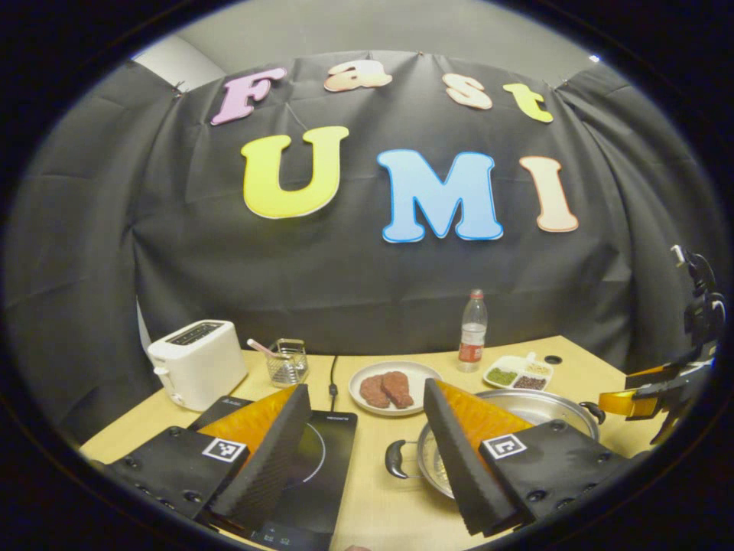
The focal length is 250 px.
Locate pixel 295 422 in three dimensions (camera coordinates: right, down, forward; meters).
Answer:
(-0.038, 0.091, 0.107)

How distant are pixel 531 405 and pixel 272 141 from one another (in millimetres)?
1062

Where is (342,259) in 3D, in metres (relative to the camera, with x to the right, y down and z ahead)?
(-0.071, -0.051, 0.699)

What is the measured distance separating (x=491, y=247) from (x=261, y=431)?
2.489ft

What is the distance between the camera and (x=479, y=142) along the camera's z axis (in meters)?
0.66

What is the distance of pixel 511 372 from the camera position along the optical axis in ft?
1.60

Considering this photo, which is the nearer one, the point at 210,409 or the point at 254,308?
the point at 210,409

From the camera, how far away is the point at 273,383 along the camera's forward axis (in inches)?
20.73

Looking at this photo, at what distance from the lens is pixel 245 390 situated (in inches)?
19.41

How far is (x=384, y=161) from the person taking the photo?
67.3 centimetres

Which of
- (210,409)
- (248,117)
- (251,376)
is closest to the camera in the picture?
(210,409)

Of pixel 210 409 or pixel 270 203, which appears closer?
pixel 210 409

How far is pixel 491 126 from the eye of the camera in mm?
653

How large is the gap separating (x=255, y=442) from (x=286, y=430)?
0.02 metres

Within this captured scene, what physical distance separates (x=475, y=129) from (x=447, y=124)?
10.9 cm

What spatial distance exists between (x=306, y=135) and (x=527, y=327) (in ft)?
3.38

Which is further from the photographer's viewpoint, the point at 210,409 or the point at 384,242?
the point at 384,242

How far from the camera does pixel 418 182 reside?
0.68 m

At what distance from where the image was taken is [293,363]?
53.8cm

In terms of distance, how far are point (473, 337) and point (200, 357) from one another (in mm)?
631

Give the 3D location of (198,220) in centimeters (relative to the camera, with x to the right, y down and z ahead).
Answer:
(-57.7, -22.0, 67.6)

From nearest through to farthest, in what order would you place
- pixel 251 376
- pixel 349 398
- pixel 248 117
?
pixel 349 398, pixel 251 376, pixel 248 117

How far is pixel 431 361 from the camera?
63.4 cm
